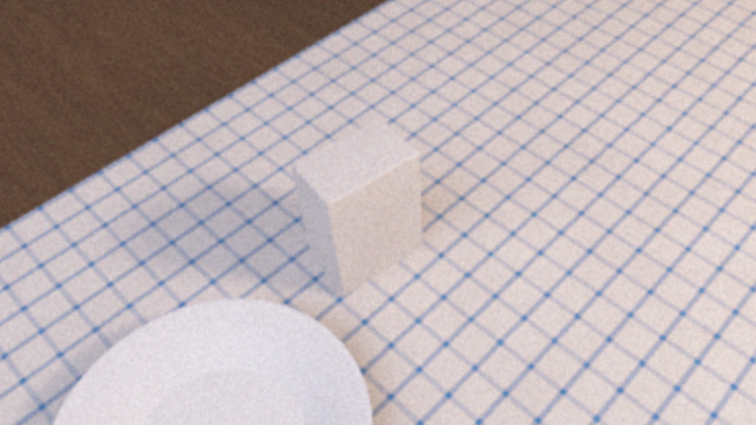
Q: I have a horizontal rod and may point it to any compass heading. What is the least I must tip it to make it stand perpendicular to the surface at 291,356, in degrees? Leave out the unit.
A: 62
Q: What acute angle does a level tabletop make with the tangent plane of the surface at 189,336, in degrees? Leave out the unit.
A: 29
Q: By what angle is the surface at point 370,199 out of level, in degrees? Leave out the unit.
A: 90
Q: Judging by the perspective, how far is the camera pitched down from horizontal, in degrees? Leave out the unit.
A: 50
